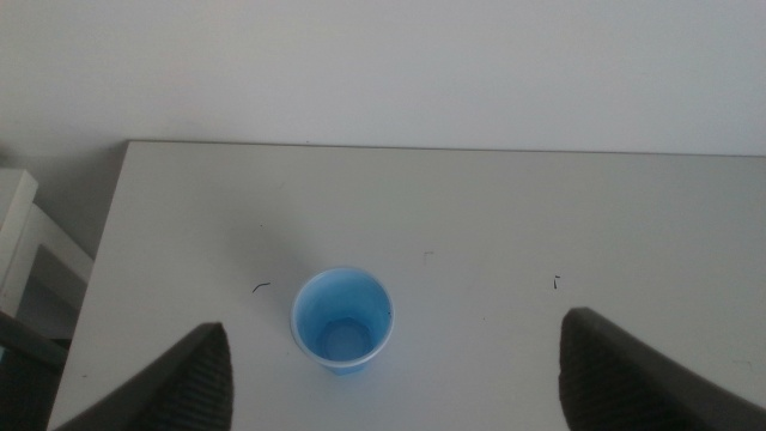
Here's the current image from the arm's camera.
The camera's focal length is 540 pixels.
how far till the fingertips are even with the cup near column 344, row 316
Answer in cm. Roughly is fine. Format: JSON
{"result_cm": 29}
How much lateral travel brings the tool tip in line with the cup near column 344, row 316, in cm? Roughly is fine. Format: JSON Count right as positive.
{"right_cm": -4}
